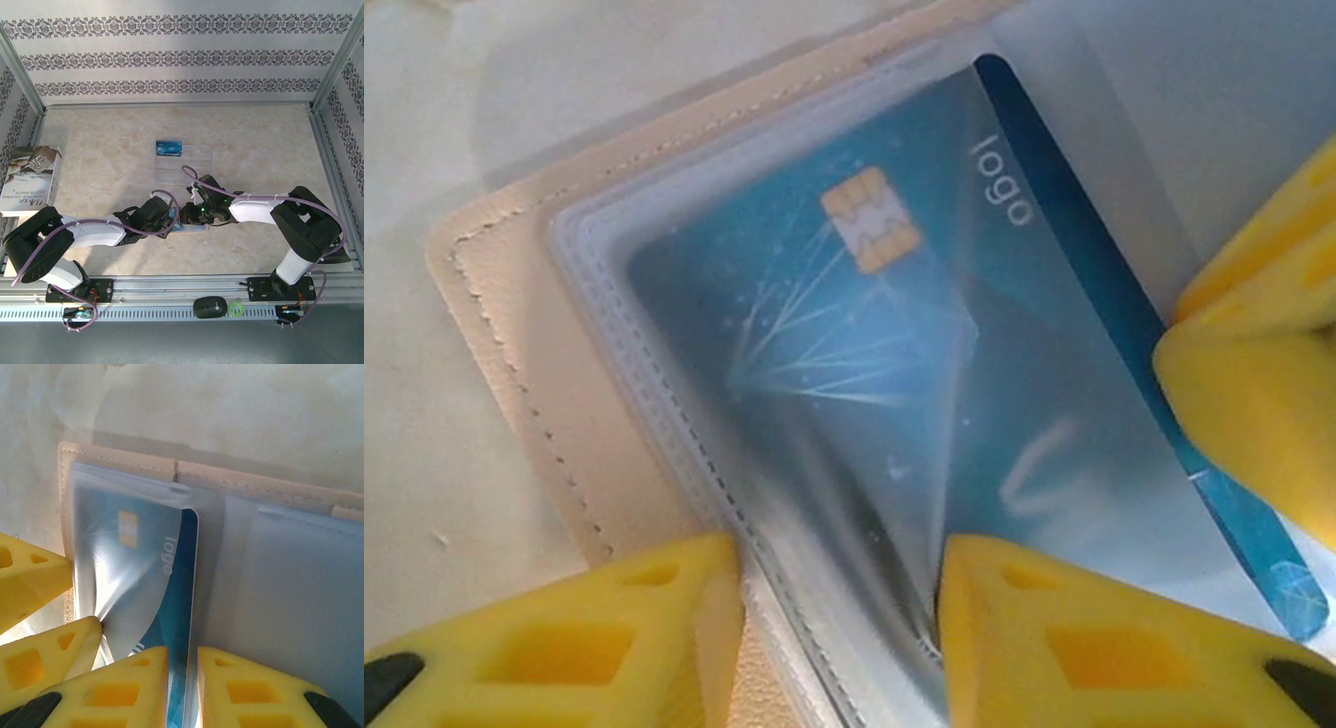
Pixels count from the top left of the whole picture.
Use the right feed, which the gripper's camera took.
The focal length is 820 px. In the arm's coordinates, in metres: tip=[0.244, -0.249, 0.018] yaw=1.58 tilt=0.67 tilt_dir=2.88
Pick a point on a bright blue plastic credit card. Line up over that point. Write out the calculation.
Bright blue plastic credit card: pixel (866, 337)
Going straight down, the gripper lands at: (829, 570)
Error right in the image ~ 0.003 m
Error up in the image ~ 0.028 m
Image right, in the arm's axes = (cos(yaw), sin(yaw)) = (cos(1.58), sin(1.58)) = (-0.009, 1.000)
Image up, in the arm's axes = (-sin(yaw), cos(yaw)) = (-1.000, -0.009)
Move = error right * image right + error up * image up = 0.003 * (-0.009, 1.000) + 0.028 * (-1.000, -0.009) = (-0.028, 0.003) m
Goal = tip + move = (0.244, -0.249) + (-0.028, 0.003) = (0.216, -0.246) m
Distance to move = sqrt((-0.028)**2 + 0.003**2) = 0.028 m
Lined up before moving (within 0.02 m)? 0.028 >= 0.02, so no
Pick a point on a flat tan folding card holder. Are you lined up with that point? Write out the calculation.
Flat tan folding card holder: pixel (494, 296)
Going straight down, the gripper lands at: (829, 570)
Error right in the image ~ -0.042 m
Error up in the image ~ 0.032 m
Image right, in the arm's axes = (cos(yaw), sin(yaw)) = (cos(1.58), sin(1.58)) = (-0.009, 1.000)
Image up, in the arm's axes = (-sin(yaw), cos(yaw)) = (-1.000, -0.009)
Move = error right * image right + error up * image up = -0.042 * (-0.009, 1.000) + 0.032 * (-1.000, -0.009) = (-0.032, -0.042) m
Goal = tip + move = (0.244, -0.249) + (-0.032, -0.042) = (0.212, -0.291) m
Distance to move = sqrt((-0.032)**2 + (-0.042)**2) = 0.053 m
Lined up (within 0.02 m)? 0.053 >= 0.02, so no
